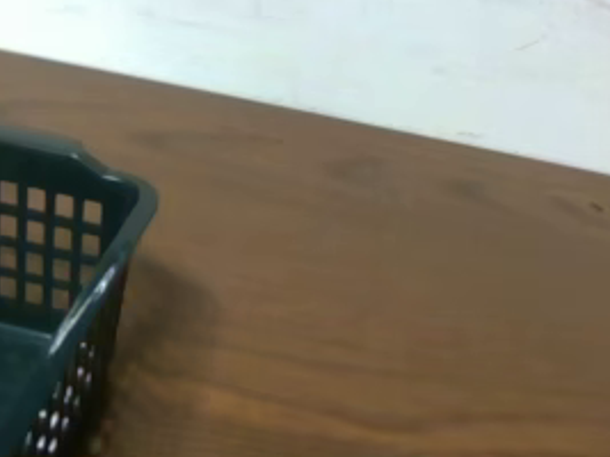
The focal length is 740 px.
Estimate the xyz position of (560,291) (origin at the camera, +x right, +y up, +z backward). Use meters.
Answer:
(0.152, -0.038, -0.447)

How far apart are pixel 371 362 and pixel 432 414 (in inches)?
1.60

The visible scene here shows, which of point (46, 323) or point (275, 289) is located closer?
point (46, 323)

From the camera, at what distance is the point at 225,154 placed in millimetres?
520

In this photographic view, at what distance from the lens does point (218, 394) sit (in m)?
0.323

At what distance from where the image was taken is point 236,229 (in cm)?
44.1

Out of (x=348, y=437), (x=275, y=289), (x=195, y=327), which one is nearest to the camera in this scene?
(x=348, y=437)

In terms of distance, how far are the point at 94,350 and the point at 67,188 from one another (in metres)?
0.070

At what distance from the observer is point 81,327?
22.8cm

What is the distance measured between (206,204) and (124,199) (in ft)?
0.559

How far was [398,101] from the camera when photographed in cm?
58.7

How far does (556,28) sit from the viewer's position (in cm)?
55.1

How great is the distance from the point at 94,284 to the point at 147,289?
0.141m

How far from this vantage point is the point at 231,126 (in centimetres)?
55.9

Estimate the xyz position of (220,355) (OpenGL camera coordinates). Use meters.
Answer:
(-0.040, -0.060, -0.344)

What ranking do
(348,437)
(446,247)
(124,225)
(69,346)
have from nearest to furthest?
(69,346), (124,225), (348,437), (446,247)

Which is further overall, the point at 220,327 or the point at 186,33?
the point at 186,33

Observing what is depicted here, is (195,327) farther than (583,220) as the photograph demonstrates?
No

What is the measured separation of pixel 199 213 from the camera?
44.9cm

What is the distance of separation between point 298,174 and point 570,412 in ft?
0.789

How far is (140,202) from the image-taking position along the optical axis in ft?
0.910

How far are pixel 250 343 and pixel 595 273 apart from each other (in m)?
0.241

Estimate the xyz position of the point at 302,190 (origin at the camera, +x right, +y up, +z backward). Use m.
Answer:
(-0.002, 0.024, -0.495)
